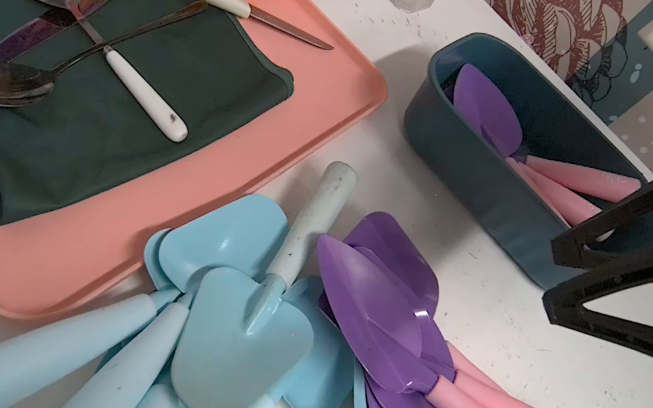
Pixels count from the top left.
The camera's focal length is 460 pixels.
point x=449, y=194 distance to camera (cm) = 44
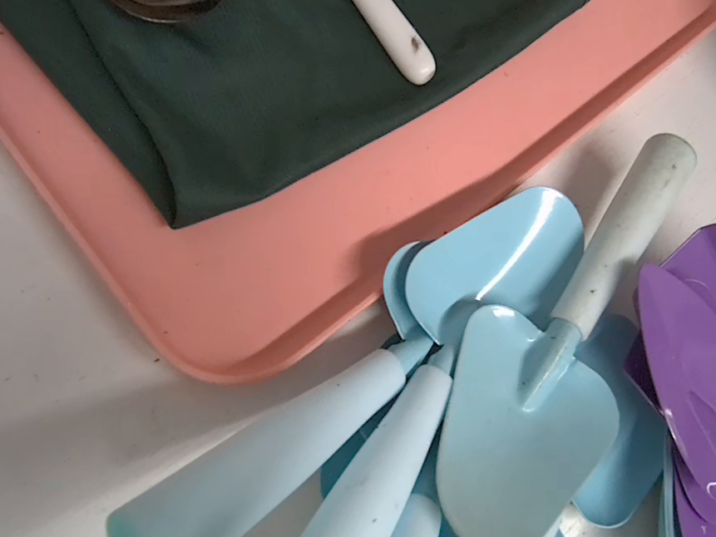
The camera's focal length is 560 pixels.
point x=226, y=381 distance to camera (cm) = 20
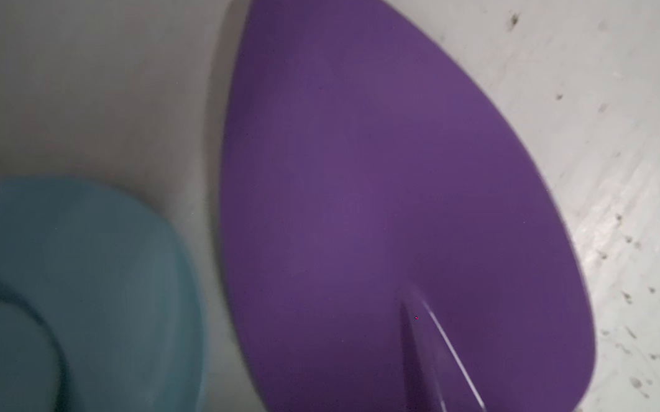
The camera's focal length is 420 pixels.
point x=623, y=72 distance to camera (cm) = 8
